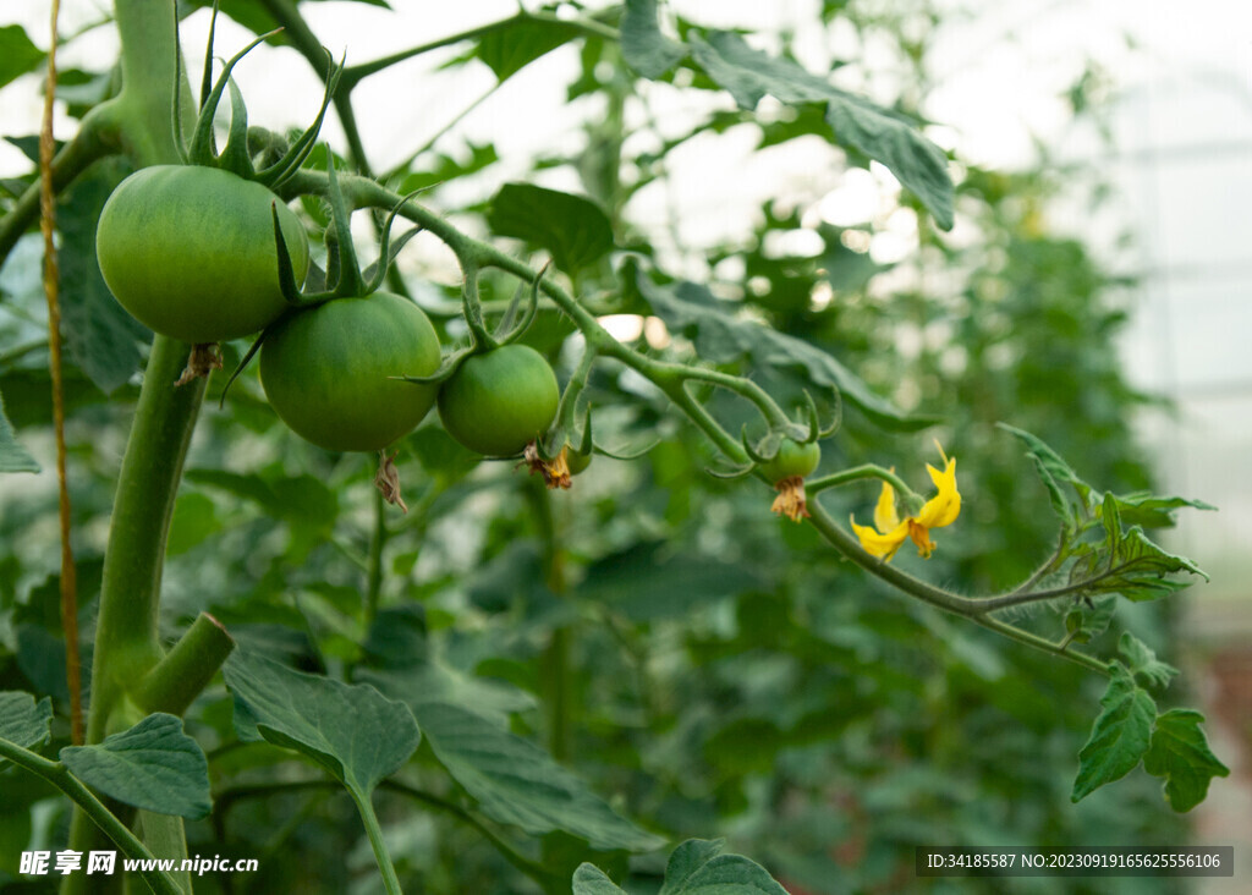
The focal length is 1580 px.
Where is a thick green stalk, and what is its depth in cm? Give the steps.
Location: (141, 531)
Opposite edges: (95, 741), (174, 339)
Apparent size = √((174 - 95)² + (741 - 339)²) = 410 px
Actual size ≈ 11.3 cm
Depth = focal length × actual size / apparent size = 1580 × 11.3 / 410 = 43.5 cm
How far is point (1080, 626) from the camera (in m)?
0.445
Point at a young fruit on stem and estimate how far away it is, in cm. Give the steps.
Location: (207, 231)
Opposite edges: (181, 379), (262, 39)
Apparent size = √((262 - 181)² + (379 - 39)²) = 350 px
Actual size ≈ 8.0 cm
Depth = focal length × actual size / apparent size = 1580 × 8.0 / 350 = 36.1 cm
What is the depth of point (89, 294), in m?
0.523
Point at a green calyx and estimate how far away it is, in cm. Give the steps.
Location: (341, 253)
Opposite edges: (292, 307), (415, 192)
Apparent size = √((415 - 292)² + (307 - 192)²) = 168 px
Actual size ≈ 4.0 cm
Depth = focal length × actual size / apparent size = 1580 × 4.0 / 168 = 37.6 cm
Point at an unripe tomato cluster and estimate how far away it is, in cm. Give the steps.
Location: (314, 350)
Opposite edges: (104, 210), (532, 439)
Apparent size = √((532 - 104)² + (439 - 210)²) = 485 px
Actual size ≈ 11.4 cm
Depth = focal length × actual size / apparent size = 1580 × 11.4 / 485 = 37.1 cm
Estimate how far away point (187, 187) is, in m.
0.358
